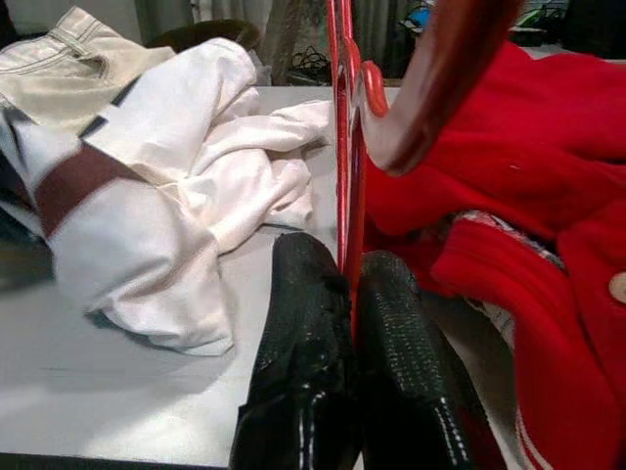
Q1. Which of the surface at (556, 168) or the surface at (245, 129) is the shorter distance from the camera?
Options: the surface at (556, 168) | the surface at (245, 129)
A1. the surface at (556, 168)

Q2. Is the surface at (185, 205) nearer to the camera than the surface at (190, 117), or the other way round?
Options: the surface at (185, 205) | the surface at (190, 117)
A2. the surface at (185, 205)

Q3. I'd like to know the distance between the surface at (245, 129) and the surface at (190, 117).
Options: 5.0 centimetres | 17.5 centimetres | 9.4 centimetres | 2.7 centimetres
A3. 5.0 centimetres

Q4. From the camera, how far is the surface at (476, 277)?
Options: 24.7 centimetres | 38.1 centimetres | 16.0 centimetres
A4. 16.0 centimetres

Q5. I'd like to know the distance between the surface at (556, 168) and the surface at (515, 156).
Options: 8.8 centimetres | 5.1 centimetres | 1.8 centimetres | 3.0 centimetres
A5. 1.8 centimetres

Q6. Is the surface at (57, 258) in excess of 40 centimetres from the lens?
Options: No | Yes
A6. No

Q7. How far does the camera sit from the surface at (515, 156)?
Options: 17.8 centimetres | 8.9 centimetres
A7. 17.8 centimetres

Q8. Measure the surface at (476, 277) to the surface at (185, 205), straight line.
Options: 20.4 centimetres | 29.2 centimetres
A8. 20.4 centimetres

